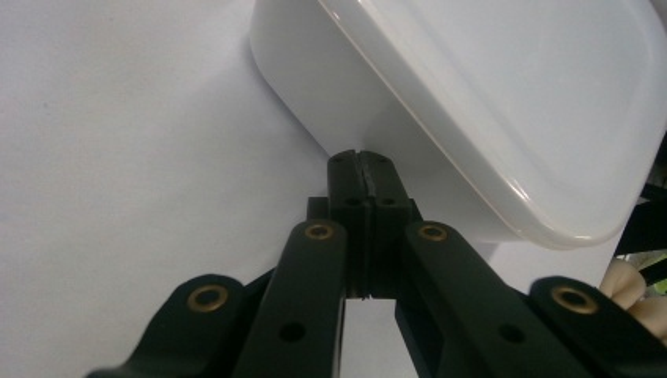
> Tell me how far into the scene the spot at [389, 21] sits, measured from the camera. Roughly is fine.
Around 7 cm.
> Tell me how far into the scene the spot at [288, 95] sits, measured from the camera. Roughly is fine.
Around 12 cm.
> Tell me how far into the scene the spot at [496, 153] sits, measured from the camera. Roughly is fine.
Around 8 cm.
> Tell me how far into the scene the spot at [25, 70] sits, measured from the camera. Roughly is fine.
Around 10 cm.
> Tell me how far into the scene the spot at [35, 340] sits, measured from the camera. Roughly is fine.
Around 8 cm.
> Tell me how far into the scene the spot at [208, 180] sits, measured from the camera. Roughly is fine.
Around 11 cm.
